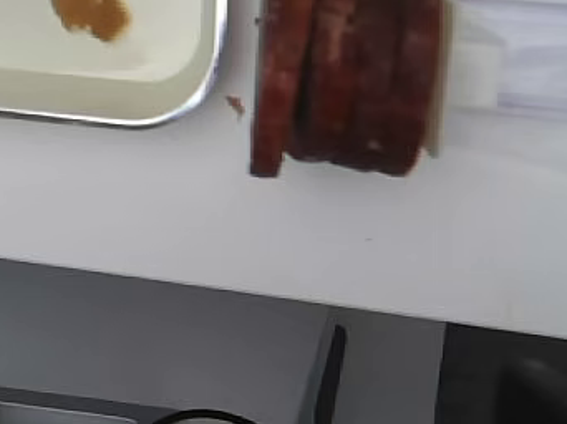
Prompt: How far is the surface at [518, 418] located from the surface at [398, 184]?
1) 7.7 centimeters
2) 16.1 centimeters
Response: 2)

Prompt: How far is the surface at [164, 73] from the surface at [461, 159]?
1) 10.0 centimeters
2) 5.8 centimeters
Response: 1)

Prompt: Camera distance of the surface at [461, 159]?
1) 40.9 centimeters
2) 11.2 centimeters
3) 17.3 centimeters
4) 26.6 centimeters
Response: 4)

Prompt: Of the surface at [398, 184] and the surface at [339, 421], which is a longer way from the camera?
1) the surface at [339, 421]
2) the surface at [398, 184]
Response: 1)

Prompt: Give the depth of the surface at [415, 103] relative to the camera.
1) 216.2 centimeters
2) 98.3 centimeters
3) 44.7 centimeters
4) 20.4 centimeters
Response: 4)

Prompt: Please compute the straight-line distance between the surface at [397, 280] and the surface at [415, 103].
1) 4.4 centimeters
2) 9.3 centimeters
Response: 2)

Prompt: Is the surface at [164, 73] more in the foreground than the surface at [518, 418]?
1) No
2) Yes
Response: 1)

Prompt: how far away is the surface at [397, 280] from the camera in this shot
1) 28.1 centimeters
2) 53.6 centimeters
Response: 1)

